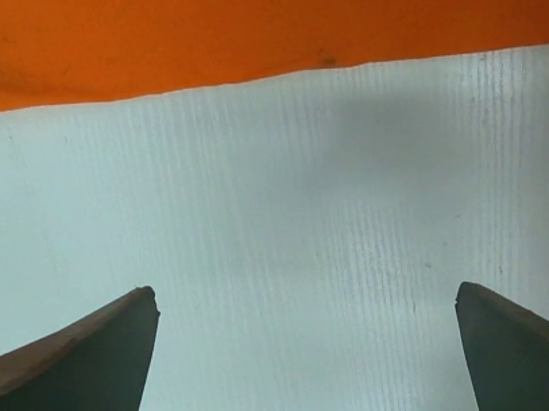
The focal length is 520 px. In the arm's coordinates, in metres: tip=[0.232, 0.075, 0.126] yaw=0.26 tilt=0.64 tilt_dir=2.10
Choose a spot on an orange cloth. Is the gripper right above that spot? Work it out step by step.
Orange cloth: at (14, 6)
Where the gripper would land: (354, 208)
Gap right in the picture: about -0.180 m
Gap up in the picture: about 0.101 m
Picture right, in the arm's axes = (cos(yaw), sin(yaw)) = (cos(0.26), sin(0.26)) = (0.966, 0.257)
Picture up, in the arm's axes = (-sin(yaw), cos(yaw)) = (-0.257, 0.966)
Move = gap right * picture right + gap up * picture up = -0.180 * (0.966, 0.257) + 0.101 * (-0.257, 0.966) = (-0.200, 0.051) m
Goal = tip + move = (0.232, 0.075) + (-0.200, 0.051) = (0.032, 0.126) m
Distance to move = sqrt((-0.200)^2 + 0.051^2) = 0.206 m
Lined up (within 0.02 m)? 0.206 >= 0.02, so no
